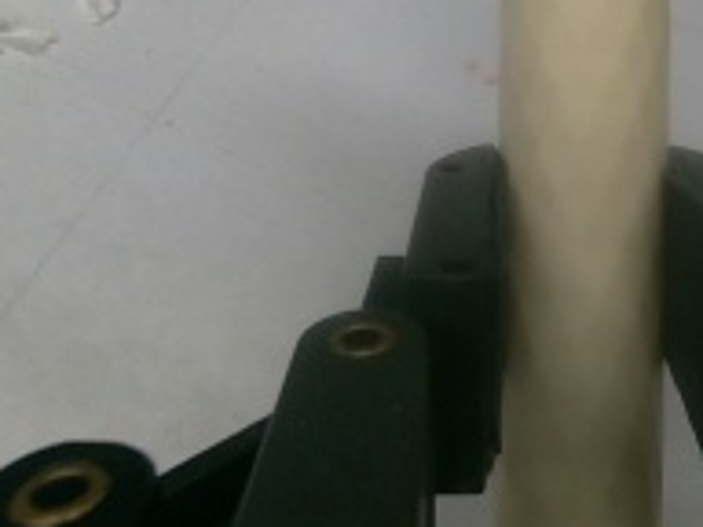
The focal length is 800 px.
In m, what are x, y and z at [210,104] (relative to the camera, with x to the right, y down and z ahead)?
(-0.031, -0.036, 0.188)

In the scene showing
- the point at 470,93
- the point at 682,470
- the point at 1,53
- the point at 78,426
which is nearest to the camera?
the point at 682,470

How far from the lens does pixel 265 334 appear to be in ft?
0.525

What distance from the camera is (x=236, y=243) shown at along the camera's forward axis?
0.170m

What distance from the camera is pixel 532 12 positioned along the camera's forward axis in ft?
0.291

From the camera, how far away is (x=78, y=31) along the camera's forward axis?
20.3 centimetres

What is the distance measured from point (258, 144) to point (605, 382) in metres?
0.112

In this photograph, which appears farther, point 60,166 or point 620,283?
point 60,166

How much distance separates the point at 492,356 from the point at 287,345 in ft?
0.280

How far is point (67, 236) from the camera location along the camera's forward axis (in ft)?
0.579

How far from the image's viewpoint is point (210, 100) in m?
0.188

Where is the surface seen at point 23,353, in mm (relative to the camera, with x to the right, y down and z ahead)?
(-60, 16, 166)

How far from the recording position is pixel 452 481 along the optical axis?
80mm

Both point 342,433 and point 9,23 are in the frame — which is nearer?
point 342,433

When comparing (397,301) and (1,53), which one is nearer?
(397,301)

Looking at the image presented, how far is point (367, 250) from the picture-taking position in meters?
0.165

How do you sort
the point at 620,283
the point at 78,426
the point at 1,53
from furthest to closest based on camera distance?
the point at 1,53 → the point at 78,426 → the point at 620,283

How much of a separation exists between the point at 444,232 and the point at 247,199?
97mm

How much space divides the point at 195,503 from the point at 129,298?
3.97 inches

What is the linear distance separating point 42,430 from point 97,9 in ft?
0.340

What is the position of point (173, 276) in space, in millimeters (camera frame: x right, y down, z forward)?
(-34, 2, 169)

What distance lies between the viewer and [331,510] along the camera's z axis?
5.7cm

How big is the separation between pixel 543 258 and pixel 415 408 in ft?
0.103
